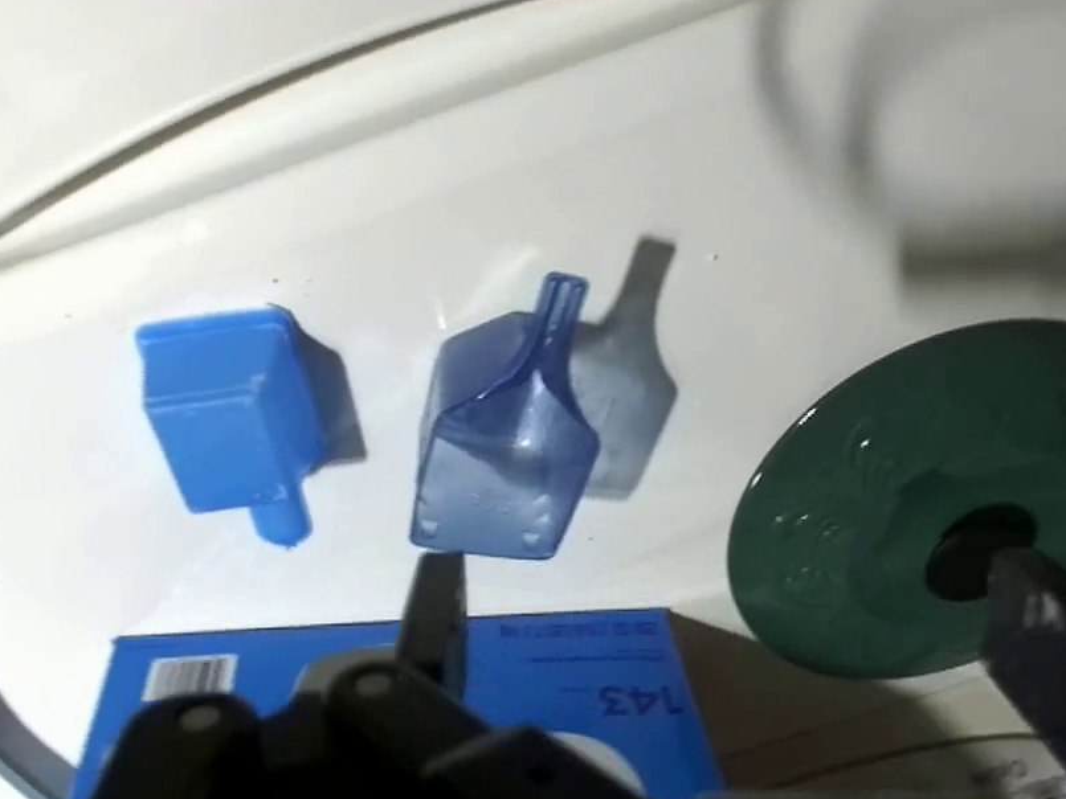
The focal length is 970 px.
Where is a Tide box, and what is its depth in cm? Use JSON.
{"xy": [575, 675], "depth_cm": 48.5}
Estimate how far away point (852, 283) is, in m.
0.431
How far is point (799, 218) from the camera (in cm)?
40.9
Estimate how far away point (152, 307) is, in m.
0.390
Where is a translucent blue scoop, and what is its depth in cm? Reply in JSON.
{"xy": [510, 443], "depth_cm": 37.0}
